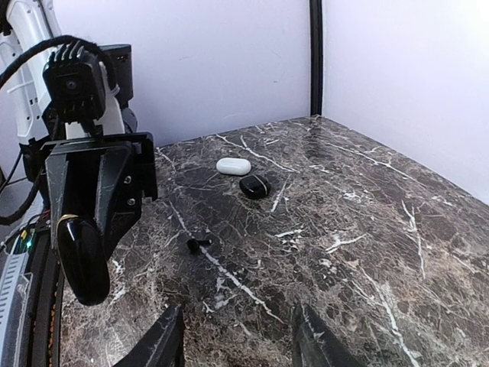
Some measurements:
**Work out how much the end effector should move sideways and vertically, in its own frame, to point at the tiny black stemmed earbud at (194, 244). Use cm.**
5.8 cm to the left, 12.9 cm down.

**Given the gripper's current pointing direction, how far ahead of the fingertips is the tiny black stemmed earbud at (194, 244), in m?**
Approx. 0.207 m.

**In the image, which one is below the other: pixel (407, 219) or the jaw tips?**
The jaw tips.

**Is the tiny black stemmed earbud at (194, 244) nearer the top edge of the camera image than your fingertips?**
Yes.

